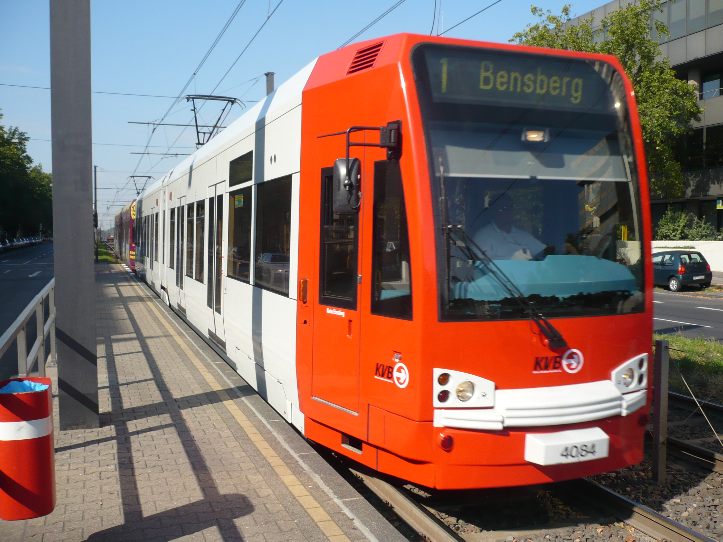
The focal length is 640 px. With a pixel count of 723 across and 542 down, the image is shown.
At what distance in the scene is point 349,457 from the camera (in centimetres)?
543

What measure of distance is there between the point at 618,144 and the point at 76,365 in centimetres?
508

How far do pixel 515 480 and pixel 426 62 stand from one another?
2769mm

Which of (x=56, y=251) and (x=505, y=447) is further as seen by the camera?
(x=56, y=251)

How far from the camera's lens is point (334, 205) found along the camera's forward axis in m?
4.41

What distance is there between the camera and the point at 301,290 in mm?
5375

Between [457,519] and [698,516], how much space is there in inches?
68.2

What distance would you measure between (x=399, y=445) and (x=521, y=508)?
1214 millimetres

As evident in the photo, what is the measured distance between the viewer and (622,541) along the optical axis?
413 centimetres

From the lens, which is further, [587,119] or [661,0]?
[661,0]

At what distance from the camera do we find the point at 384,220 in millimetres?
4332

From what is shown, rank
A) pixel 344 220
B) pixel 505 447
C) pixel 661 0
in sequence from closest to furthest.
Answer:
pixel 505 447 → pixel 344 220 → pixel 661 0

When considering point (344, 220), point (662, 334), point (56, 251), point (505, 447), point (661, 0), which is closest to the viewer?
point (505, 447)

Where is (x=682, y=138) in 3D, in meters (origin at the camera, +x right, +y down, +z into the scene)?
(17.97, -7.43, 35.88)

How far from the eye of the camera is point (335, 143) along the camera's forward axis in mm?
4926

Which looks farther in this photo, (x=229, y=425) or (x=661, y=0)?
(x=661, y=0)

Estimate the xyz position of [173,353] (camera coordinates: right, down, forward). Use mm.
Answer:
(-3028, 1325, 10305)

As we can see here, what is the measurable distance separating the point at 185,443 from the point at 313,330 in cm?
172

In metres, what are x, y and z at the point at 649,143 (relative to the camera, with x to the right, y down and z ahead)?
(12.95, -5.72, 28.80)

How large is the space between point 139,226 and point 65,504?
21083mm

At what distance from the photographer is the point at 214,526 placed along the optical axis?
161 inches

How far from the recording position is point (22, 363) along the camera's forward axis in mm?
6051

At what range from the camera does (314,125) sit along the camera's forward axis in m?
5.27
